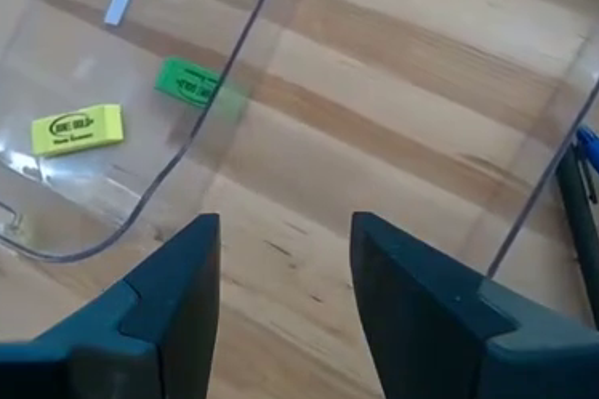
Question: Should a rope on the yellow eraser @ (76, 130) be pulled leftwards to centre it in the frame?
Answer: no

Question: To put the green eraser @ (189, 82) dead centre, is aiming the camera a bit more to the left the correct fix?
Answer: yes

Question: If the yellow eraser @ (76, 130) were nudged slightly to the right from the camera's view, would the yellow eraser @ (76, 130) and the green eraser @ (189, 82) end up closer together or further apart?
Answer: closer together

